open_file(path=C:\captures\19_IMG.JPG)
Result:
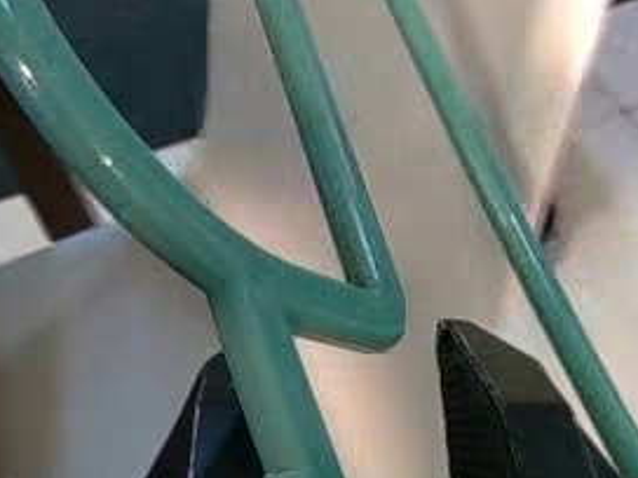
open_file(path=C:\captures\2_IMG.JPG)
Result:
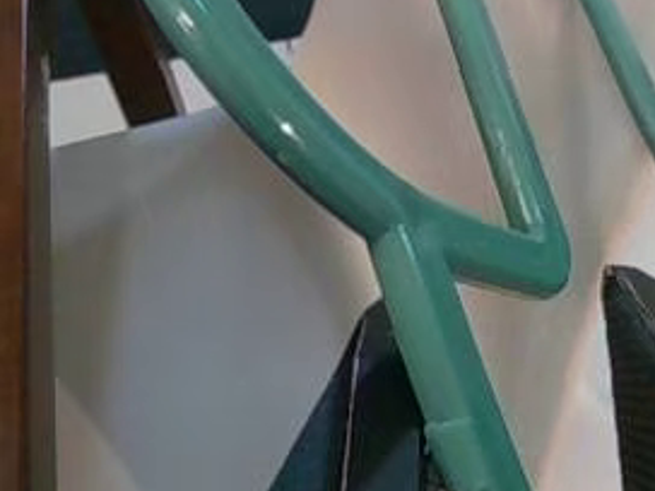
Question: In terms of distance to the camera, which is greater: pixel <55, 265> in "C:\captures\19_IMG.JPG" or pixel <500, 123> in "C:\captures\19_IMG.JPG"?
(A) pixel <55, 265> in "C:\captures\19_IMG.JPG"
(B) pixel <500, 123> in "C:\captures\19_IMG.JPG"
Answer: (A)

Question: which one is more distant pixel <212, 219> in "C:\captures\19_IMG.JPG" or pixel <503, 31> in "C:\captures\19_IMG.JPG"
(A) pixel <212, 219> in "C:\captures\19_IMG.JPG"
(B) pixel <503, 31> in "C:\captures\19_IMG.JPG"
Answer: (B)

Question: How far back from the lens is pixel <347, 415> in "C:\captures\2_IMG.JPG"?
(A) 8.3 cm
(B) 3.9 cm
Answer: (A)

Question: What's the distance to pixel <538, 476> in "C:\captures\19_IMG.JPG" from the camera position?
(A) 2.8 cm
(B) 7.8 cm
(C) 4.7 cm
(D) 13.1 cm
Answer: (B)

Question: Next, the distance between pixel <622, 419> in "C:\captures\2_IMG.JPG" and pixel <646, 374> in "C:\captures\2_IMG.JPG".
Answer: 0.9 cm.

